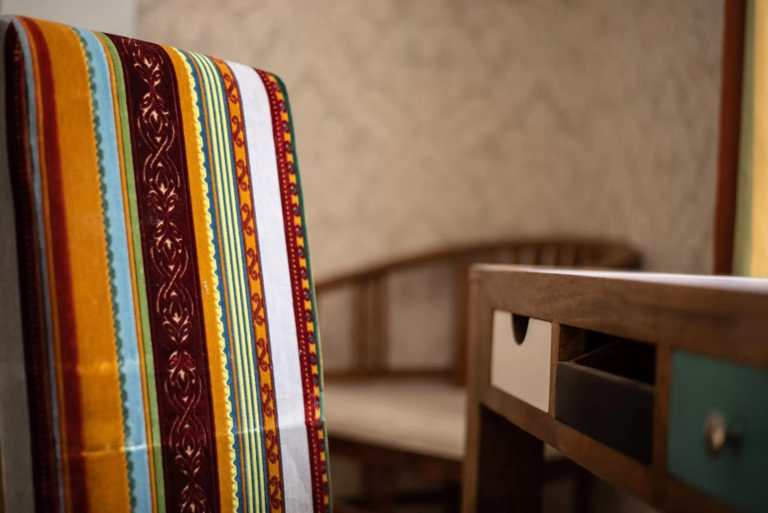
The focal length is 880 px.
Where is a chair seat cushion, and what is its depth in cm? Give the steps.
Location: (402, 417)
Edge pixels: (323, 403), (561, 456)
Size in the image = sqrt((561 - 323)^2 + (456 - 403)^2) = 244 px
Real size ≈ 38.5 cm
Depth = focal length * real size / size in the image = 880 * 38.5 / 244 = 138.9 cm
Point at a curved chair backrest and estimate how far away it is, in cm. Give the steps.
Location: (429, 306)
Edge pixels: (323, 345), (627, 246)
Size in the image = sqrt((627 - 323)^2 + (345 - 246)^2) = 320 px
Real size ≈ 62.7 cm
Depth = focal length * real size / size in the image = 880 * 62.7 / 320 = 172.4 cm
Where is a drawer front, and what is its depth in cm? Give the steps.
Location: (521, 360)
Edge pixels: (508, 311), (540, 409)
Size in the image = sqrt((540 - 508)^2 + (409 - 311)^2) = 103 px
Real size ≈ 10.5 cm
Depth = focal length * real size / size in the image = 880 * 10.5 / 103 = 89.7 cm
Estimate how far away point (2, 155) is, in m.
0.693
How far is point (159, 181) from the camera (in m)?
0.747
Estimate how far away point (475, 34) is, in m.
1.753
